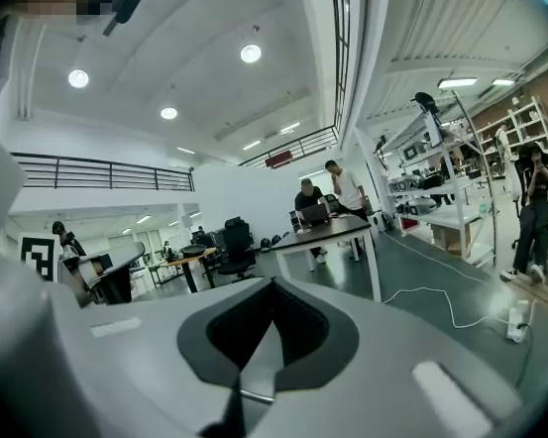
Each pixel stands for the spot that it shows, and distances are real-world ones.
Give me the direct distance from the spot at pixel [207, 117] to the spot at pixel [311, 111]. Approximately 5239 millimeters
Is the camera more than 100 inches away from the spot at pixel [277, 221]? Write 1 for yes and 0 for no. 1
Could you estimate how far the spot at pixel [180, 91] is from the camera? Approximately 3519 millimeters
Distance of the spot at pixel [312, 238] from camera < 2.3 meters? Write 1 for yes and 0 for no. 1
